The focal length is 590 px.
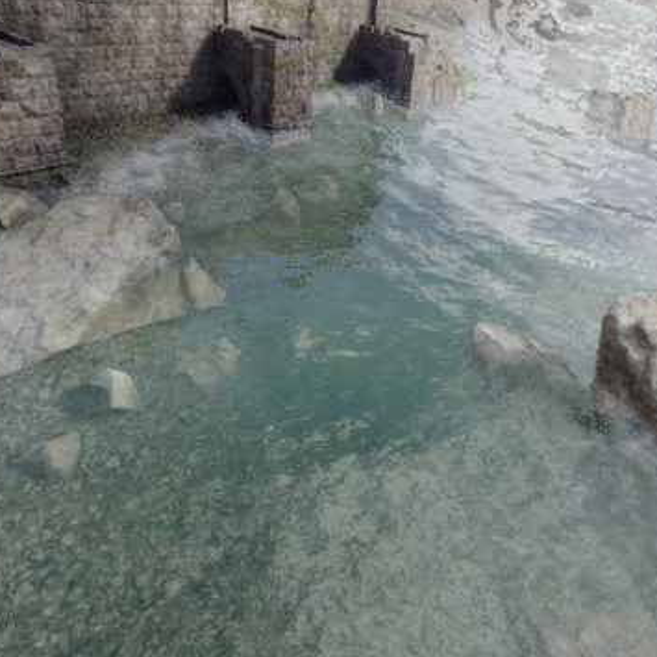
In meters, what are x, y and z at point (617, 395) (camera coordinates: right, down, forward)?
(5.97, 1.37, 11.56)

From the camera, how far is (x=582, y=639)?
9041mm

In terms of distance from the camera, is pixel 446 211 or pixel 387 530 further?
pixel 446 211

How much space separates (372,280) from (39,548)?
10363 mm

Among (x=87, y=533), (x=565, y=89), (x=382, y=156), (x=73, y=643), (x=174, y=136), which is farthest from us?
(x=565, y=89)

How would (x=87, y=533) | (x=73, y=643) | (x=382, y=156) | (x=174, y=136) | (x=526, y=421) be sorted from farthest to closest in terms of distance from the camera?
(x=382, y=156), (x=174, y=136), (x=526, y=421), (x=87, y=533), (x=73, y=643)

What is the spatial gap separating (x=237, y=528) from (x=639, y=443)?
25.3 feet

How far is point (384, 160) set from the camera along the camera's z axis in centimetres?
2431

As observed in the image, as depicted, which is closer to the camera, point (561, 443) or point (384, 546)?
point (384, 546)

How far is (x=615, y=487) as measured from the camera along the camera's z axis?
11297 millimetres

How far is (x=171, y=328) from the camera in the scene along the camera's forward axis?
14.8 metres

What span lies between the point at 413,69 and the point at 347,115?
14.7ft

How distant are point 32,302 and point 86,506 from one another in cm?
501

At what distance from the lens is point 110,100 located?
2100 centimetres

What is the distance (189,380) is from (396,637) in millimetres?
6837

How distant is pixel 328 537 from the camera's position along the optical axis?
430 inches

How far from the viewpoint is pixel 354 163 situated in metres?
23.5

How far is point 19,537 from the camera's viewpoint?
34.6 ft

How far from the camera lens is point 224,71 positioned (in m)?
23.1

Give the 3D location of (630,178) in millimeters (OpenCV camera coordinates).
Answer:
(14127, -7014, 25449)

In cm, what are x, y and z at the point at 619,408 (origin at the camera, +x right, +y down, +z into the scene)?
(603, 164, 1160)

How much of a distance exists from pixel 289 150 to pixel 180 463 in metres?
14.7

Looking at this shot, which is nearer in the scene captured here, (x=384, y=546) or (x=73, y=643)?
(x=73, y=643)
